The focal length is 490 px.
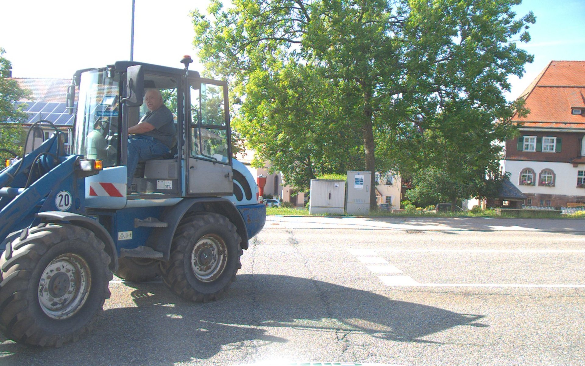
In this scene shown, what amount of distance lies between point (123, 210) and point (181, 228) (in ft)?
2.97

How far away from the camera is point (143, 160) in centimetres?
570

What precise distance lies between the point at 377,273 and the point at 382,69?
10.4 metres

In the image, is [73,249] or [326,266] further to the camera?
[326,266]

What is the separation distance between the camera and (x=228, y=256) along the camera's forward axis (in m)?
6.09

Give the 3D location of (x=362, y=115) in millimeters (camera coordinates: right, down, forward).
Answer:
(2247, -2125, 16883)

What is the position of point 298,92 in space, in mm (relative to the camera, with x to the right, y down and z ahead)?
(26, -2937, 17312)

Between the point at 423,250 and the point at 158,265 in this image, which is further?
the point at 423,250

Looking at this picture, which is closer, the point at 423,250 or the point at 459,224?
the point at 423,250

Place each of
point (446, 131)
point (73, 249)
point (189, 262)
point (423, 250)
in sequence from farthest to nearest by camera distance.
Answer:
point (446, 131) > point (423, 250) > point (189, 262) > point (73, 249)

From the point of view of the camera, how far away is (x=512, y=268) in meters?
8.37

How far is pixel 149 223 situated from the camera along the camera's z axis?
5.71m

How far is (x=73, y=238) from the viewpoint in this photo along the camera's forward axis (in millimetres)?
4330

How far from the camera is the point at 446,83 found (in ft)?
54.1

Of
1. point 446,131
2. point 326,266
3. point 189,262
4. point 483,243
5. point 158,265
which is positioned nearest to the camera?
point 189,262

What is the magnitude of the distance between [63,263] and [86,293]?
57 cm

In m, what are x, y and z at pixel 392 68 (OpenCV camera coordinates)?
(3.23, -3.63, 16.74)

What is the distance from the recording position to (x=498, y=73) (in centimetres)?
1904

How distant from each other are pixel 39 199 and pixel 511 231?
12.5 metres

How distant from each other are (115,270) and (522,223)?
13510mm

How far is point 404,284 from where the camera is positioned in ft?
23.0

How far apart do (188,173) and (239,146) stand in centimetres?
70

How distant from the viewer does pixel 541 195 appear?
2256 inches
